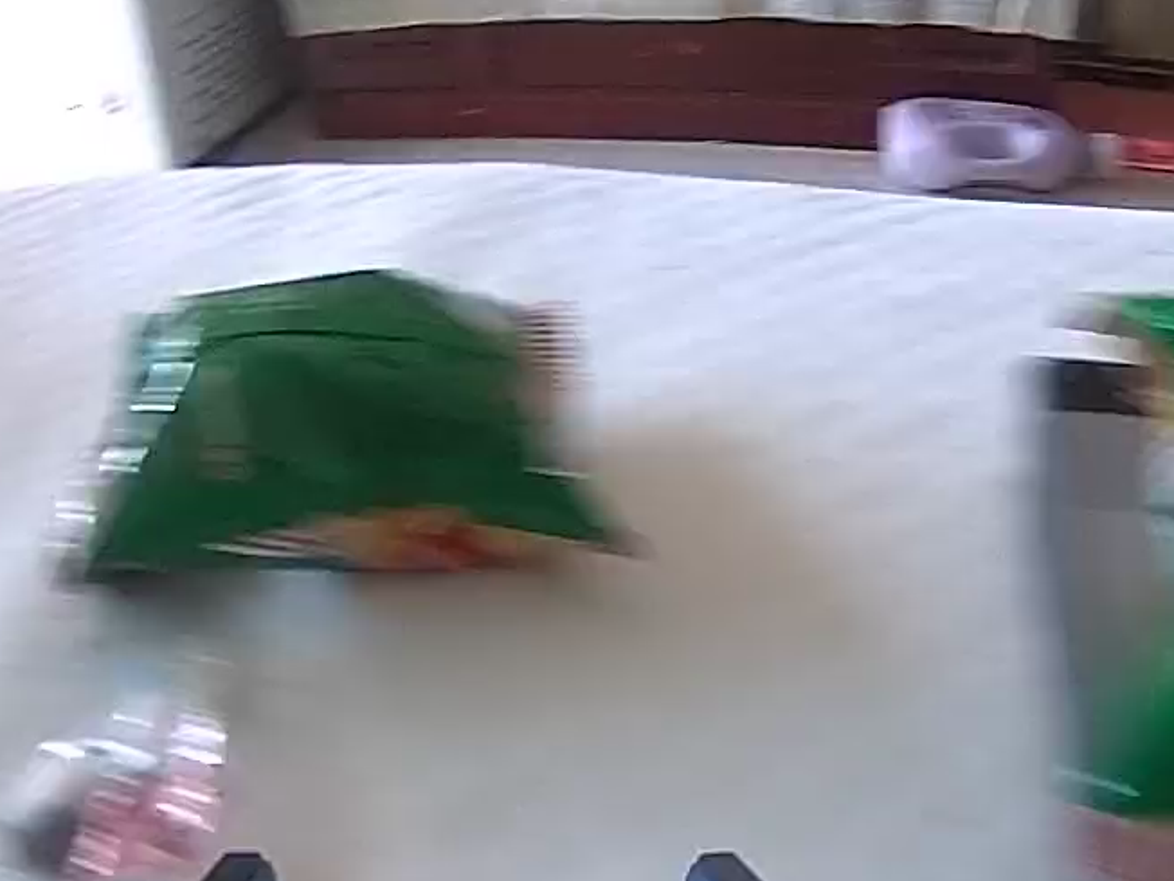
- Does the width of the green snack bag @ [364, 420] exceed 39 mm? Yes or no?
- yes
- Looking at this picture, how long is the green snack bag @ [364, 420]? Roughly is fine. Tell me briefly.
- Around 104 mm long.
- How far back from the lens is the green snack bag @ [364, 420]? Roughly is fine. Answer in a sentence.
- The green snack bag @ [364, 420] sits about 299 mm away.
